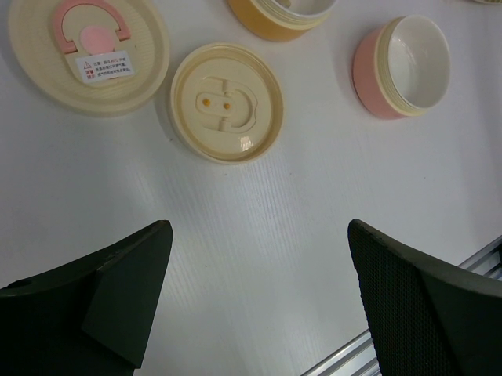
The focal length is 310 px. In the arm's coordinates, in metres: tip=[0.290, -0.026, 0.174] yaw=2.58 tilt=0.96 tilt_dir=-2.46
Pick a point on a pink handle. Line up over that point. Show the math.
Pink handle: at (67, 46)
Where the gripper would land: (190, 211)
Gap right in the picture ≈ -0.101 m
Gap up in the picture ≈ 0.131 m
Picture right, in the arm's axes = (cos(yaw), sin(yaw)) = (cos(2.58), sin(2.58)) = (-0.846, 0.533)
Picture up, in the arm's axes = (-sin(yaw), cos(yaw)) = (-0.533, -0.846)
Move = gap right · picture right + gap up · picture up = -0.101 · (-0.846, 0.533) + 0.131 · (-0.533, -0.846) = (0.016, -0.165) m
New position = tip + move = (0.290, -0.026) + (0.016, -0.165) = (0.306, -0.191) m
Length of the move = √(0.016² + (-0.165)²) = 0.166 m
Already lined up (within 0.02 m)? 0.166 ≥ 0.02, so no
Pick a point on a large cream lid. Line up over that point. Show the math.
Large cream lid: at (55, 33)
Where the gripper would land: (190, 211)
Gap right in the picture ≈ -0.109 m
Gap up in the picture ≈ 0.139 m
Picture right, in the arm's axes = (cos(yaw), sin(yaw)) = (cos(2.58), sin(2.58)) = (-0.846, 0.533)
Picture up, in the arm's axes = (-sin(yaw), cos(yaw)) = (-0.533, -0.846)
Move = gap right · picture right + gap up · picture up = -0.109 · (-0.846, 0.533) + 0.139 · (-0.533, -0.846) = (0.018, -0.176) m
New position = tip + move = (0.290, -0.026) + (0.018, -0.176) = (0.308, -0.202) m
Length of the move = √(0.018² + (-0.176)²) = 0.177 m
Already lined up (within 0.02 m)? 0.177 ≥ 0.02, so no
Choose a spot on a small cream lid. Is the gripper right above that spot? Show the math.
Small cream lid: at (227, 106)
Where the gripper would land: (190, 211)
Gap right in the picture ≈ 0.034 m
Gap up in the picture ≈ 0.103 m
Picture right, in the arm's axes = (cos(yaw), sin(yaw)) = (cos(2.58), sin(2.58)) = (-0.846, 0.533)
Picture up, in the arm's axes = (-sin(yaw), cos(yaw)) = (-0.533, -0.846)
Move = gap right · picture right + gap up · picture up = 0.034 · (-0.846, 0.533) + 0.103 · (-0.533, -0.846) = (-0.084, -0.069) m
New position = tip + move = (0.290, -0.026) + (-0.084, -0.069) = (0.206, -0.095) m
Length of the move = √((-0.084)² + (-0.069)²) = 0.109 m
Lined up (within 0.02 m)? 0.109 ≥ 0.02, so no
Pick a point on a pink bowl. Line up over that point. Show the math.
Pink bowl: at (370, 94)
Where the gripper would land: (190, 211)
Gap right in the picture ≈ 0.207 m
Gap up in the picture ≈ 0.134 m
Picture right, in the arm's axes = (cos(yaw), sin(yaw)) = (cos(2.58), sin(2.58)) = (-0.846, 0.533)
Picture up, in the arm's axes = (-sin(yaw), cos(yaw)) = (-0.533, -0.846)
Move = gap right · picture right + gap up · picture up = 0.207 · (-0.846, 0.533) + 0.134 · (-0.533, -0.846) = (-0.247, -0.003) m
New position = tip + move = (0.290, -0.026) + (-0.247, -0.003) = (0.043, -0.029) m
Length of the move = √((-0.247)² + (-0.003)²) = 0.247 m
Already lined up (within 0.02 m)? 0.247 ≥ 0.02, so no
